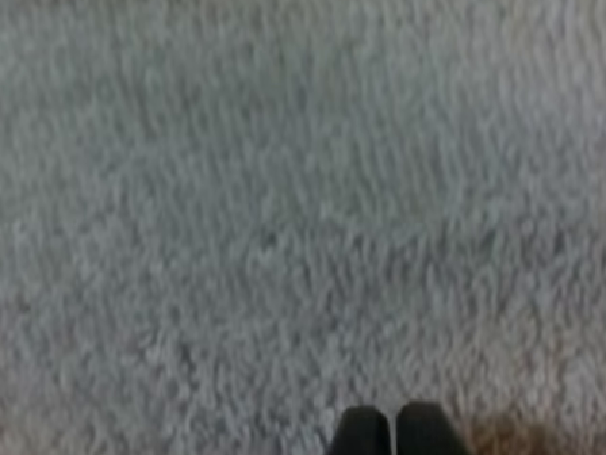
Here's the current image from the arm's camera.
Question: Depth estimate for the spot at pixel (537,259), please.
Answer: Roughly 12.5 cm.

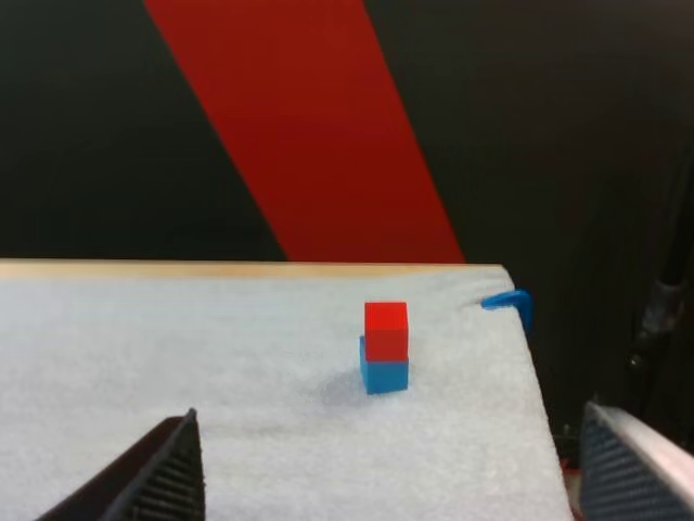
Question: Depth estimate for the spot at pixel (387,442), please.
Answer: Roughly 56.7 cm.

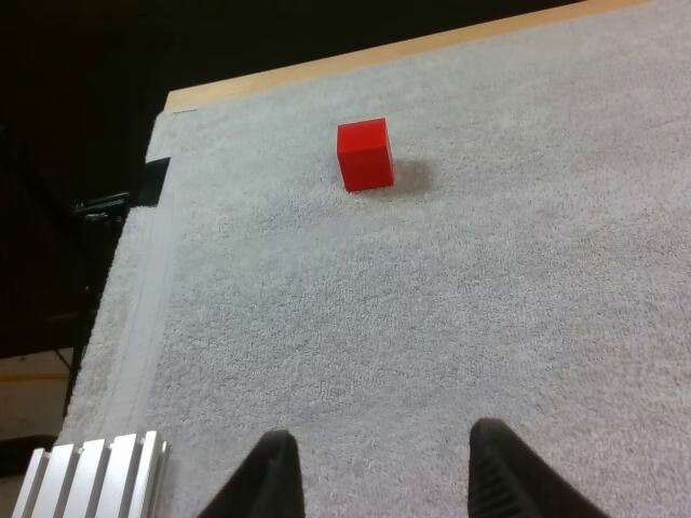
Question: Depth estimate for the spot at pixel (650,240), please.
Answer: Roughly 42.2 cm.

